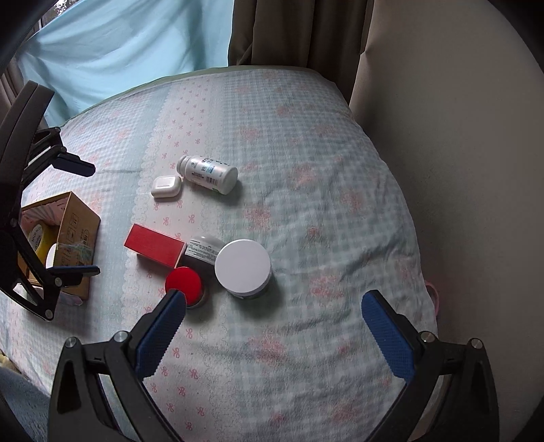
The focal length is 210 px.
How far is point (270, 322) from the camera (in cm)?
25.7
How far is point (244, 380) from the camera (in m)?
0.22
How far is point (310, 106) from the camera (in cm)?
45.6
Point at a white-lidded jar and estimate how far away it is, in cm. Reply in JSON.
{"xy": [243, 267], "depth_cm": 24.3}
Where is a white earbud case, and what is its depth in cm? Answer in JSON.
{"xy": [165, 186], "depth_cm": 32.8}
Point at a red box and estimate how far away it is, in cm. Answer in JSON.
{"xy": [154, 250], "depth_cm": 26.3}
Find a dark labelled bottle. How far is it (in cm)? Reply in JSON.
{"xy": [202, 250], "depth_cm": 25.7}
